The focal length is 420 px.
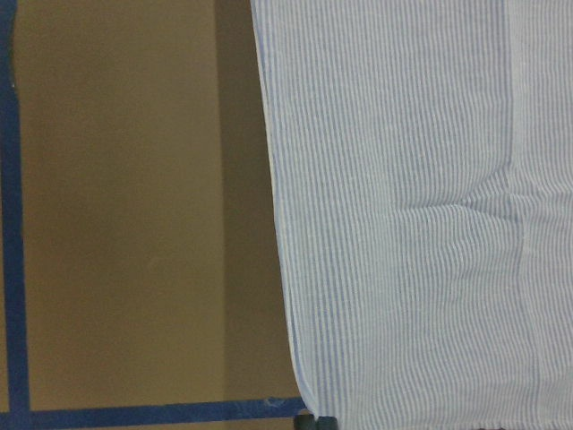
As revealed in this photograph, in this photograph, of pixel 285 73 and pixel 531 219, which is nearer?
pixel 285 73

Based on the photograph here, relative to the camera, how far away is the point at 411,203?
0.219 metres

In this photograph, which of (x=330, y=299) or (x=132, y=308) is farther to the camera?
(x=132, y=308)

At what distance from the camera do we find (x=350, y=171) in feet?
0.672

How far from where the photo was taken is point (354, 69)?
0.700ft

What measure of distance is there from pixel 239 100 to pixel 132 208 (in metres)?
0.076

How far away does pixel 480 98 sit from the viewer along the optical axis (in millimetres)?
222

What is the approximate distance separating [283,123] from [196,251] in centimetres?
7.7

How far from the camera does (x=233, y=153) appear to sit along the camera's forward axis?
21.2 centimetres

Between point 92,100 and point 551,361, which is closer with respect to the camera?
point 92,100

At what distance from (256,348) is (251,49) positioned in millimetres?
153

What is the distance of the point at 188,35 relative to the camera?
0.209 metres

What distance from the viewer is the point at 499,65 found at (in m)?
0.221

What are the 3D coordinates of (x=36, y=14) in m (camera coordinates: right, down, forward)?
(-0.123, -0.100, 0.203)

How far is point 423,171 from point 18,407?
23.9 cm

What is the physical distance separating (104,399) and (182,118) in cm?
14.7

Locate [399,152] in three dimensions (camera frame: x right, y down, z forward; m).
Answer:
(0.059, -0.034, 0.217)

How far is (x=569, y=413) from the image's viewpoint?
0.761 feet

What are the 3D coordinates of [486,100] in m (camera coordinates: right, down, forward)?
(0.107, -0.062, 0.222)

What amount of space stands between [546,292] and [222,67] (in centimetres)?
21.5

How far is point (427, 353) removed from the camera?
0.218 metres
